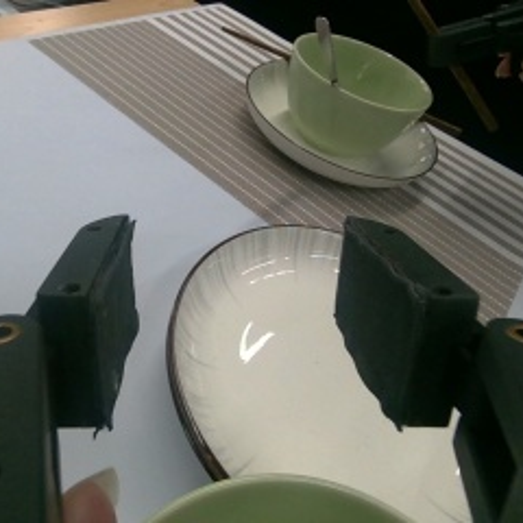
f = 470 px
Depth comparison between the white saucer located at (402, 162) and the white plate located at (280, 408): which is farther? Looks like the white saucer.
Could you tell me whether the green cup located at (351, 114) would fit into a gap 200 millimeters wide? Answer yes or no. yes
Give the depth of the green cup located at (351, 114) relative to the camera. That's 360 millimeters.
